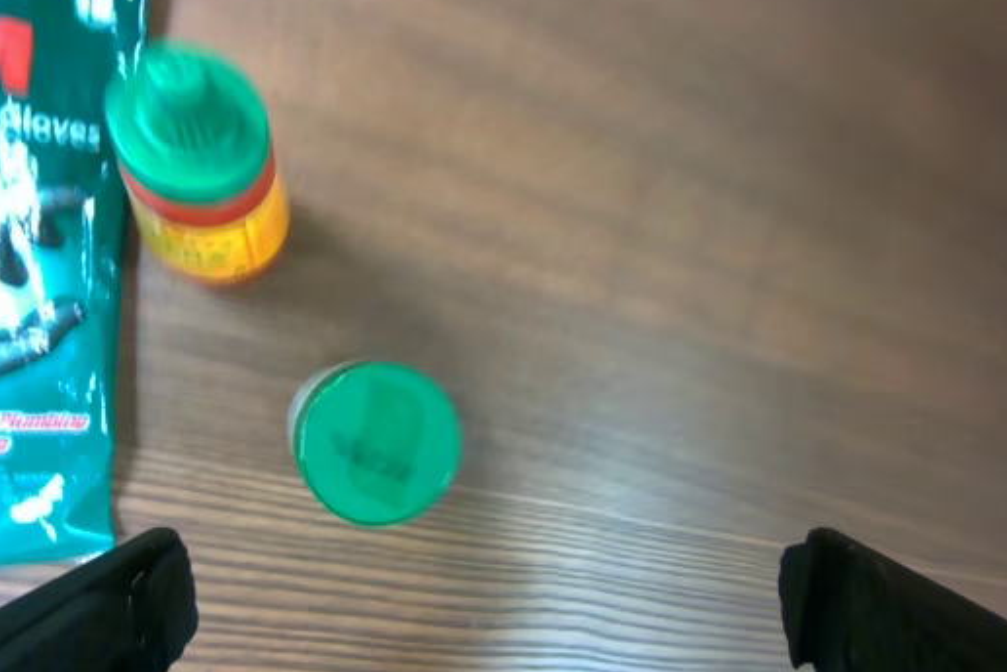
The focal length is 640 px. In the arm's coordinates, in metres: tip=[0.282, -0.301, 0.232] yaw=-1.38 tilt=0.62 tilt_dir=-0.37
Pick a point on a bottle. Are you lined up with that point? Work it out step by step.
Bottle: pixel (186, 110)
Spot straight below the gripper: (343, 446)
Error right in the image ≈ -0.052 m
Error up in the image ≈ 0.094 m
Image right, in the arm's axes = (cos(yaw), sin(yaw)) = (cos(-1.38), sin(-1.38)) = (0.190, -0.982)
Image up, in the arm's axes = (-sin(yaw), cos(yaw)) = (0.982, 0.190)
Move = error right × image right + error up × image up = -0.052 × (0.190, -0.982) + 0.094 × (0.982, 0.190) = (0.082, 0.069) m
Target = tip + move = (0.282, -0.301) + (0.082, 0.069) = (0.364, -0.232) m
Length of the move = √(0.082² + 0.069²) = 0.107 m
Lined up (within 0.02 m)? 0.107 ≥ 0.02, so no
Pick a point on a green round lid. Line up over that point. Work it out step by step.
Green round lid: pixel (375, 428)
Spot straight below the gripper: (343, 446)
Error right in the image ≈ 0.013 m
Error up in the image ≈ 0.008 m
Image right, in the arm's axes = (cos(yaw), sin(yaw)) = (cos(-1.38), sin(-1.38)) = (0.190, -0.982)
Image up, in the arm's axes = (-sin(yaw), cos(yaw)) = (0.982, 0.190)
Move = error right × image right + error up × image up = 0.013 × (0.190, -0.982) + 0.008 × (0.982, 0.190) = (0.010, -0.011) m
Target = tip + move = (0.282, -0.301) + (0.010, -0.011) = (0.292, -0.312) m
Length of the move = √(0.010² + (-0.011)²) = 0.015 m
Lined up to begin with (within 0.02 m)? 0.015 < 0.02, so yes
